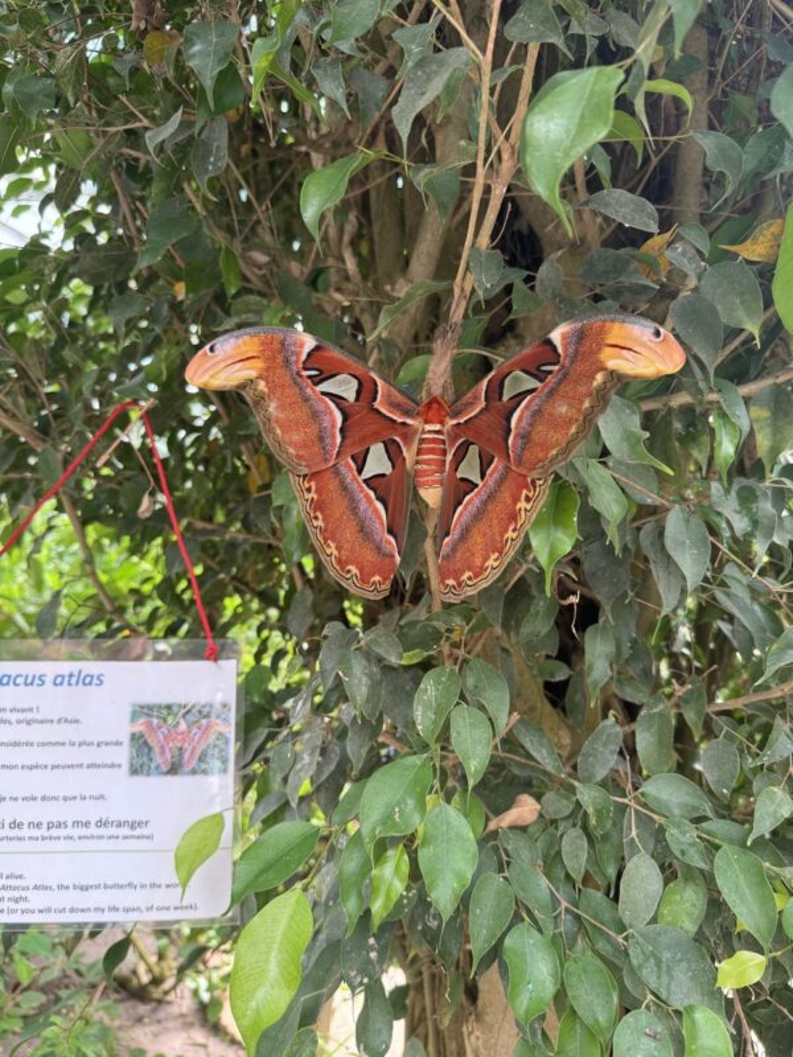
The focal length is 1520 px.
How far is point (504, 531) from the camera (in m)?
0.77
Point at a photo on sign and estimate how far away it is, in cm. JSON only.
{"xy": [180, 739], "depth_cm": 90.4}
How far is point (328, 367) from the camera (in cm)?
77.6
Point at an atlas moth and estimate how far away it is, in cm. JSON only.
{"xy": [428, 440], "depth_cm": 77.3}
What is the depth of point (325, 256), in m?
1.02
